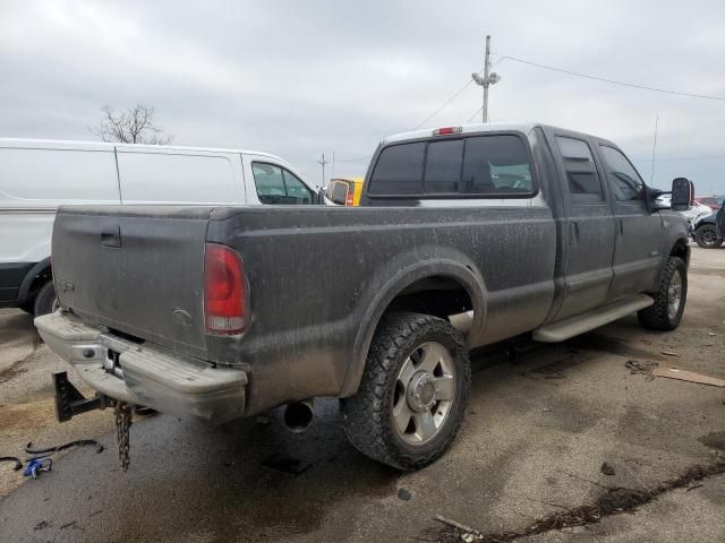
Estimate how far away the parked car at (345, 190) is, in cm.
568.0
